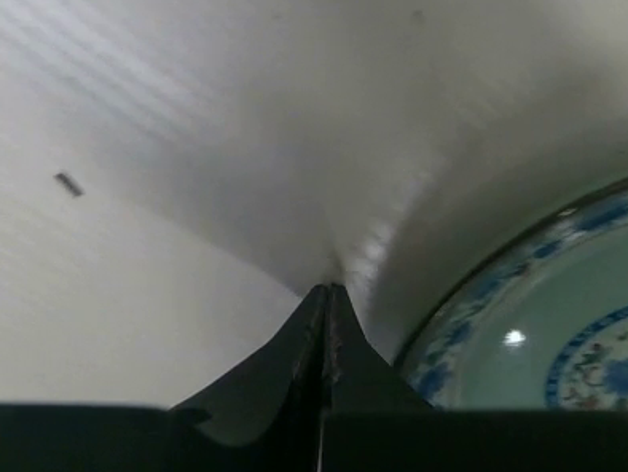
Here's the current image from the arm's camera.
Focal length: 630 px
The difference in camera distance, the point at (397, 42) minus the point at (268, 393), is 3.0 cm.
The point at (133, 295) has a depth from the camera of 14.8 cm.
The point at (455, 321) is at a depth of 14.4 cm.
